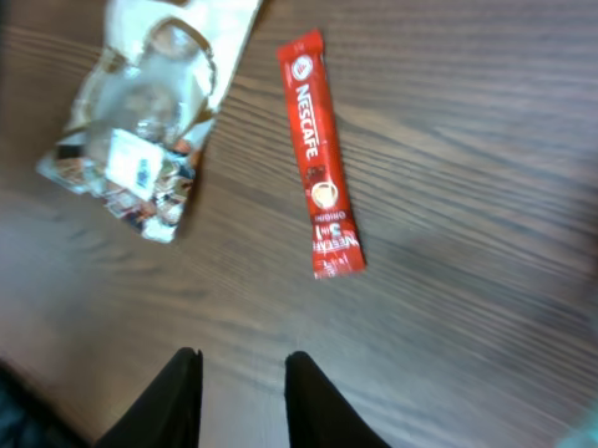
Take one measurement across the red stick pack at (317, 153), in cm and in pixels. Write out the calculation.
True size ~ 15.6 cm
Edge pixels: (296, 41), (341, 275)
Size in the image = sqrt((341 - 296)**2 + (275 - 41)**2) = 238 px
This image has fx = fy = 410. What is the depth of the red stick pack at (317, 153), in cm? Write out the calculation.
Distance from the camera = focal length * true size / size in the image = 410 * 15.6 / 238 = 26.9 cm
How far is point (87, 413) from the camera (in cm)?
40.1
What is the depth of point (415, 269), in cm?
24.4
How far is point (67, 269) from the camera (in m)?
0.40
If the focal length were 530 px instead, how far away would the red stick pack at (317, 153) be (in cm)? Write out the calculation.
Distance from the camera = focal length * true size / size in the image = 530 * 15.6 / 238 = 34.7 cm
